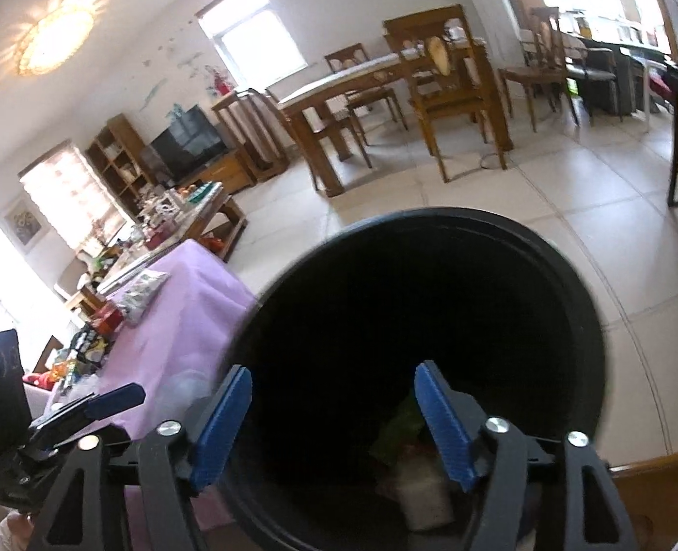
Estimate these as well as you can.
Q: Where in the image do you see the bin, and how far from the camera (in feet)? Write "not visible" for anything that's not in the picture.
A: (577, 309), 0.4 feet
